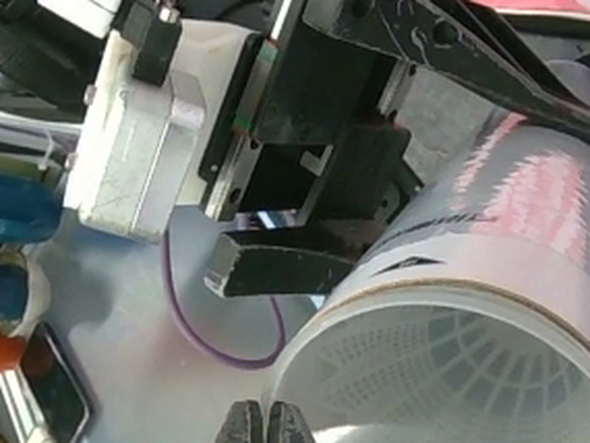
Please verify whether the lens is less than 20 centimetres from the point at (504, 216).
Yes.

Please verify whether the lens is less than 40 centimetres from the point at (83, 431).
No.

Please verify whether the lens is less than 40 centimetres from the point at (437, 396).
Yes.

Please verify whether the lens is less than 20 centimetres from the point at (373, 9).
No.

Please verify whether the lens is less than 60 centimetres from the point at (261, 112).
Yes.

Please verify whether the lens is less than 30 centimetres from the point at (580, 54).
No.

